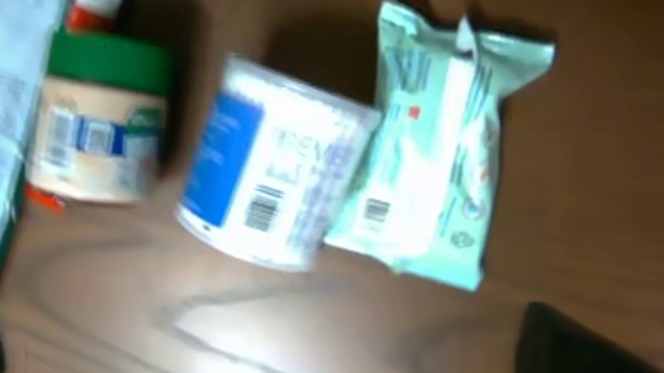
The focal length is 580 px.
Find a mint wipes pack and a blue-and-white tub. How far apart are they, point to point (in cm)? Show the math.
Mint wipes pack: at (432, 149), depth ≈ 27.6 cm
Blue-and-white tub: at (263, 184), depth ≈ 25.2 cm
Gap across the image ≈ 8.3 cm
Depth gap = 27.6 − 25.2 = 2.4 cm
Total distance = √(gap across the image² + depth gap²) = √(8.3² + 2.4²) = 8.6 cm
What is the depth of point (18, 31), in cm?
34.7
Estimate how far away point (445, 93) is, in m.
0.272
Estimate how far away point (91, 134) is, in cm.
28.2
